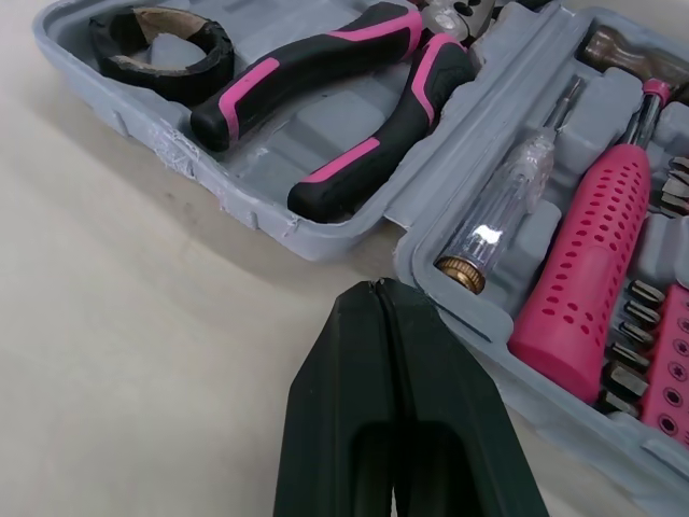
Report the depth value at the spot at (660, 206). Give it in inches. 5.7 in.
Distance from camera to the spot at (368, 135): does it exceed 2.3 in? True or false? True.
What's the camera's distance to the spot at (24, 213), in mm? 119 mm.
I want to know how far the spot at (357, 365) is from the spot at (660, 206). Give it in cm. 13.9 cm.
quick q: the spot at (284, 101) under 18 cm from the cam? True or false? True.
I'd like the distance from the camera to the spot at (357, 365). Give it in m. 0.066 m.
